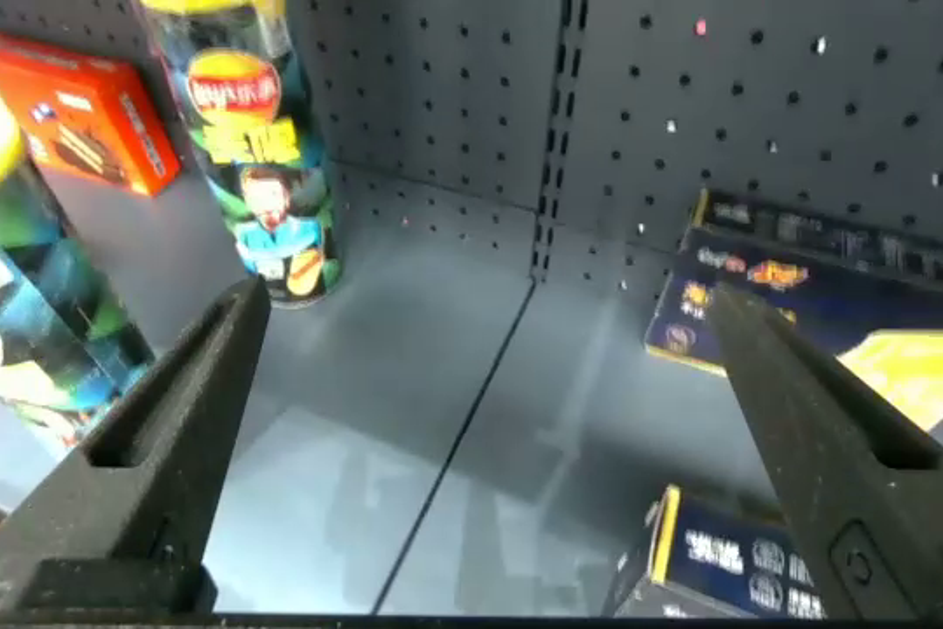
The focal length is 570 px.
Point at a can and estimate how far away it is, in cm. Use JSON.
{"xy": [219, 37], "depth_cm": 27.8}
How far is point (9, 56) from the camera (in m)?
0.458
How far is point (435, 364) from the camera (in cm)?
39.2
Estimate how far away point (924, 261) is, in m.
0.305
